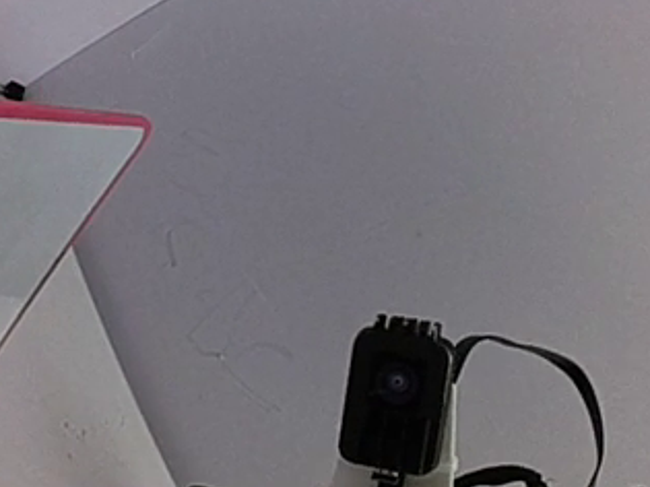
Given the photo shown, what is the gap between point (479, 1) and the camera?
805mm

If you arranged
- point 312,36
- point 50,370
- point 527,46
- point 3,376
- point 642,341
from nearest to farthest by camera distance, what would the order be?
point 3,376
point 50,370
point 642,341
point 527,46
point 312,36

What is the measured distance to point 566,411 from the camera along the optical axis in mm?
748

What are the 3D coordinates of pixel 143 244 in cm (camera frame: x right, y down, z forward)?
(-22.9, 0.3, 87.1)

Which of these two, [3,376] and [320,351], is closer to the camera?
[3,376]

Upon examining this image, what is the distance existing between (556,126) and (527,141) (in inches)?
1.52

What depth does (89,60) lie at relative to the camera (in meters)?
0.917

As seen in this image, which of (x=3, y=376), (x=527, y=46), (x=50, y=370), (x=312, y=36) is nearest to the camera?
(x=3, y=376)

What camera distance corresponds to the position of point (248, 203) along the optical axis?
84.6cm

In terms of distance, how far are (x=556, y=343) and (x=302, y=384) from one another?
0.964 ft

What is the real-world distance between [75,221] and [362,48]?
0.503 meters

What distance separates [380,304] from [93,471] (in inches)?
14.36

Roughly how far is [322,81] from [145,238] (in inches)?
11.68

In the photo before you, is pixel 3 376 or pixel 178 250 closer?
pixel 3 376

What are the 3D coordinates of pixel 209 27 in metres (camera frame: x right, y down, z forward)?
(-0.153, -0.279, 0.880)

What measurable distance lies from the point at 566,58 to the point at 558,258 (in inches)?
9.33

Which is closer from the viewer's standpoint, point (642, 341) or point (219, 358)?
point (642, 341)

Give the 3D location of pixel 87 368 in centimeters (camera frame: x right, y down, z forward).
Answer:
(-26.1, 14.1, 74.1)

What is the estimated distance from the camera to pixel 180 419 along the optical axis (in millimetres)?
839

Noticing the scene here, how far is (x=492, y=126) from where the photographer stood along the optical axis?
31.10 inches

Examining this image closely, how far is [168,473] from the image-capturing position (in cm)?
79.0

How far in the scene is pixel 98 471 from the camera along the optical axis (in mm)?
658

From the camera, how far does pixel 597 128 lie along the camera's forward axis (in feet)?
2.499
